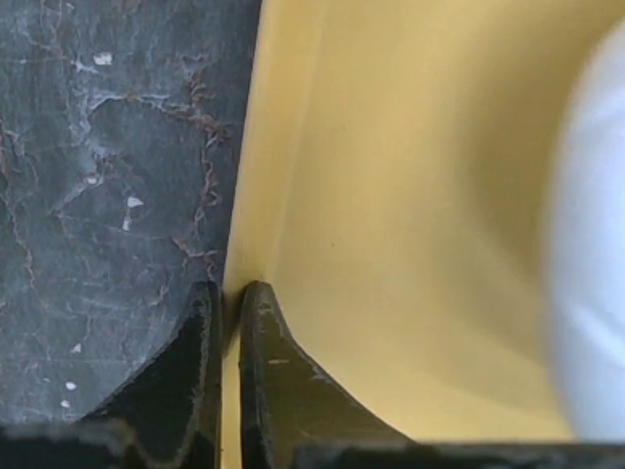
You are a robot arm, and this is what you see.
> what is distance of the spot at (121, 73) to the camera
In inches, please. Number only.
5.2
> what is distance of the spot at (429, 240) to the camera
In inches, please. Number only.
5.5
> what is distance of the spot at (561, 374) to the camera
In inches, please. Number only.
4.4
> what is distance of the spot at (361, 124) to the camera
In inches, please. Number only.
5.1
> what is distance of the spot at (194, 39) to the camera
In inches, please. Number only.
5.0
